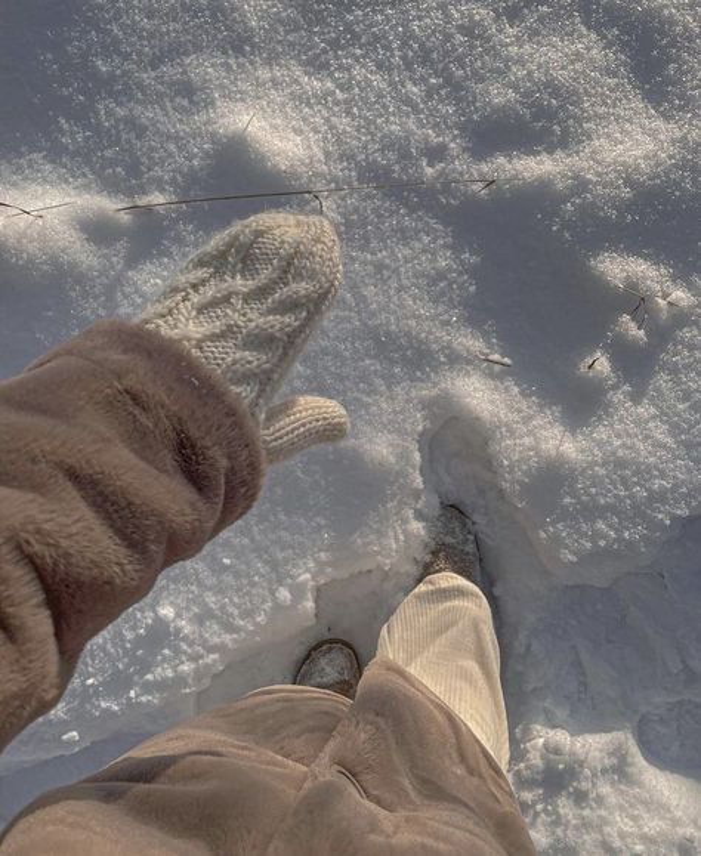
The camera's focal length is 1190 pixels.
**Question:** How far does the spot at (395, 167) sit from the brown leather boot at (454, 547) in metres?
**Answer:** 0.58

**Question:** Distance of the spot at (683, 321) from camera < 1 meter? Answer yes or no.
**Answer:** no

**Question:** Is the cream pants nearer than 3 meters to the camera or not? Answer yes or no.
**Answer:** yes

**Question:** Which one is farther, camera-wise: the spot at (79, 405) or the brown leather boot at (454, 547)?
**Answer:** brown leather boot at (454, 547)

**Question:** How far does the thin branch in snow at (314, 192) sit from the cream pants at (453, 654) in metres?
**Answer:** 0.72

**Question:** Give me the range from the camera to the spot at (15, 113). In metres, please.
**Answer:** 1.80

